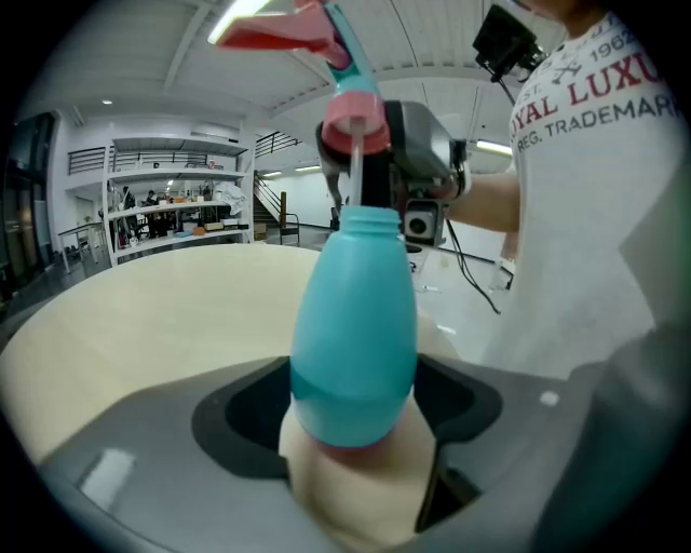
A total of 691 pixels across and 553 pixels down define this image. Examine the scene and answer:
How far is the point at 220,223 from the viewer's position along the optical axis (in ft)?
6.192
